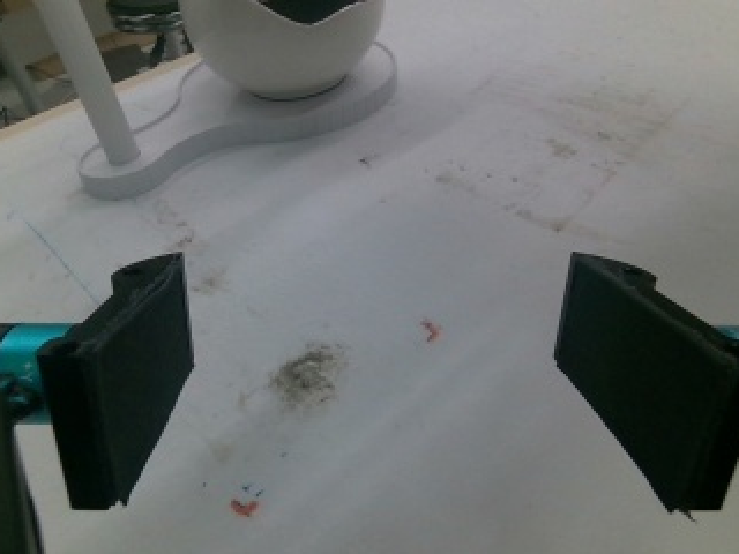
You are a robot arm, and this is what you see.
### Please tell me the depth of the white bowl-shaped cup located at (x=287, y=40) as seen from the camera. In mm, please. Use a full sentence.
Relative to the camera, the white bowl-shaped cup located at (x=287, y=40) sits at a depth of 299 millimetres.

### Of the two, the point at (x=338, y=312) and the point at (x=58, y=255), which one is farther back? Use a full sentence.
Comparing the point at (x=58, y=255) and the point at (x=338, y=312), the more distant object is the point at (x=58, y=255).

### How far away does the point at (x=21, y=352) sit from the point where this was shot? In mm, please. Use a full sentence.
The distance from the camera to the point at (x=21, y=352) is 74 millimetres.

